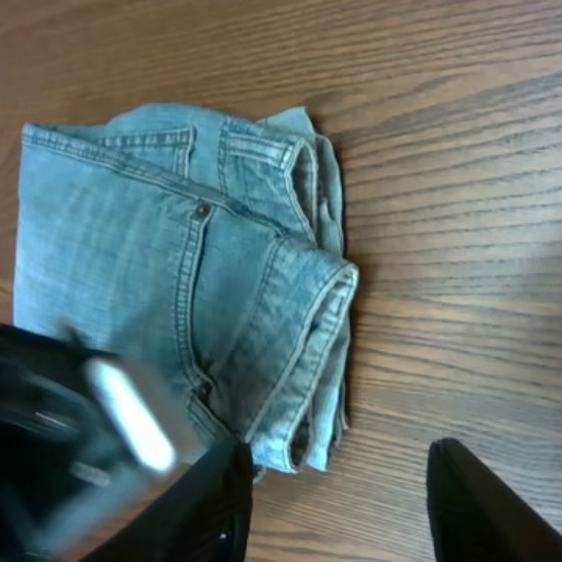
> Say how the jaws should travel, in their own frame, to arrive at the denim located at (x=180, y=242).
9.4 cm to the left, 3.4 cm down, 20.9 cm forward
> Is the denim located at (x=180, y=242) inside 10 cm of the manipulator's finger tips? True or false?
false
